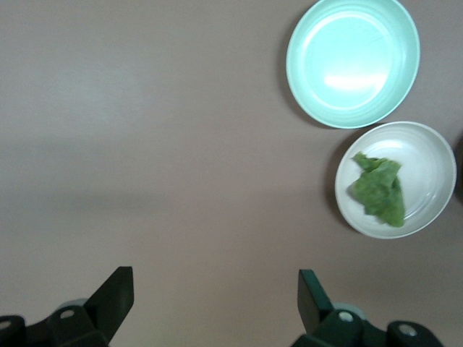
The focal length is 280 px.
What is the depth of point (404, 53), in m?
0.43
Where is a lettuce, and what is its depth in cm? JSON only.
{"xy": [378, 190], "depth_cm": 45.8}
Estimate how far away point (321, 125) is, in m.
0.46
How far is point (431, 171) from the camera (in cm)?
47.3
